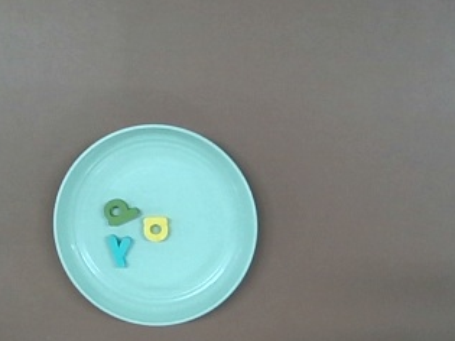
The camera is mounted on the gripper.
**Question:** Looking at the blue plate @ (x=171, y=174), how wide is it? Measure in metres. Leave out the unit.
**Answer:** 0.199

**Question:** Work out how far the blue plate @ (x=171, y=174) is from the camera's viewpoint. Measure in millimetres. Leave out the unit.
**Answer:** 555

